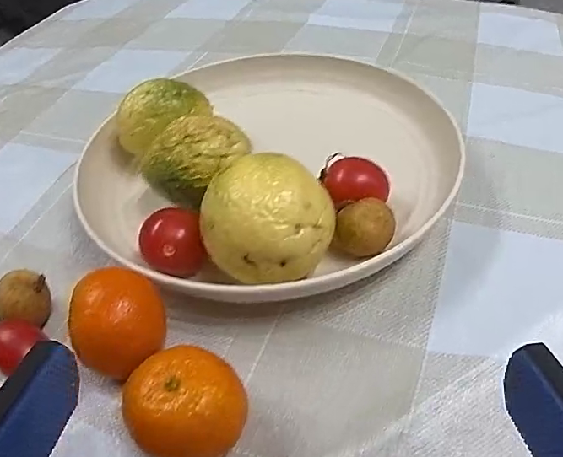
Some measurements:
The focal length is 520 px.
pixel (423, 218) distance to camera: 23 centimeters
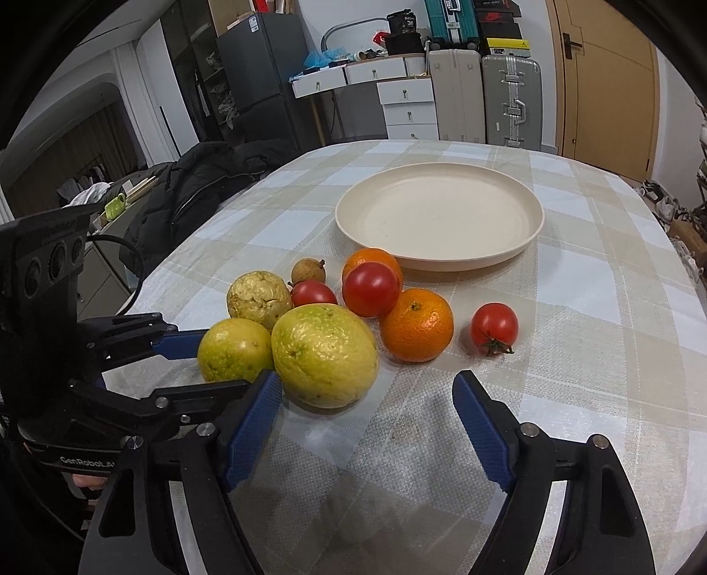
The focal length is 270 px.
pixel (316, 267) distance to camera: 19 centimeters
